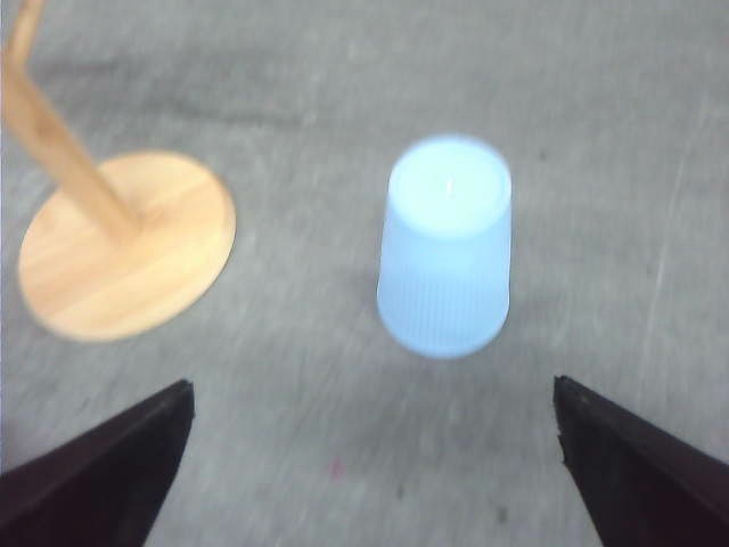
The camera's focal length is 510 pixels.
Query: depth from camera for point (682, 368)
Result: approx. 29.7 centimeters
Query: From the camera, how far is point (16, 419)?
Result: approx. 31.0 centimeters
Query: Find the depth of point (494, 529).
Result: approx. 26.2 centimeters
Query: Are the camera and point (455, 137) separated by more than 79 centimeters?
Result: no
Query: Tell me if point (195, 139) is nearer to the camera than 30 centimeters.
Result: no
